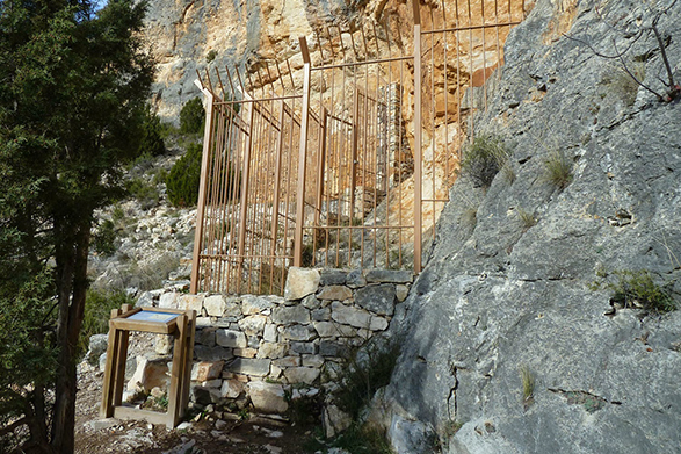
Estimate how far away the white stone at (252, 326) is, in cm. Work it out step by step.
Edge pixels: (237, 323), (266, 323)
Real span ≈ 30.6 cm
Span in the image = 266 - 237 = 29 px
Focal length ≈ 480 px
Depth = focal length × real span / span in the image = 480 × 30.6 / 29 = 506.5 cm
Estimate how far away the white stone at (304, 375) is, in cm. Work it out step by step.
Edge pixels: (284, 374), (319, 375)
Real span ≈ 35.5 cm
Span in the image = √((319 - 284)² + (375 - 374)²) = 35 px
Depth = focal length × real span / span in the image = 480 × 35.5 / 35 = 486.9 cm
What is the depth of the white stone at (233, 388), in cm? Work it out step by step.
Edge pixels: (220, 390), (244, 390)
Real span ≈ 24.5 cm
Span in the image = 244 - 220 = 24 px
Depth = focal length × real span / span in the image = 480 × 24.5 / 24 = 490.0 cm
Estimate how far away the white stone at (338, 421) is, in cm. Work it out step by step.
Edge pixels: (331, 404), (331, 437)
Real span ≈ 28.5 cm
Span in the image = 437 - 404 = 33 px
Depth = focal length × real span / span in the image = 480 × 28.5 / 33 = 414.5 cm
